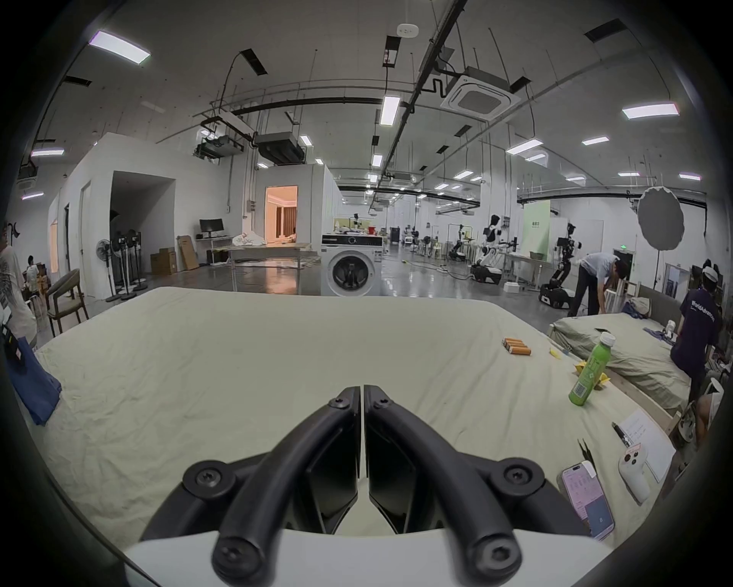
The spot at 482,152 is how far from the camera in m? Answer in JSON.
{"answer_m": 5.60}
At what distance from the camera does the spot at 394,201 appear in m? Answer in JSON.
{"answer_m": 7.63}
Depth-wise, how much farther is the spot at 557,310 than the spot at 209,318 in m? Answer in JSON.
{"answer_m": 2.06}
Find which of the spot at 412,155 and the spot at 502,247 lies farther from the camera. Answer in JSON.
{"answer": "spot at 412,155"}
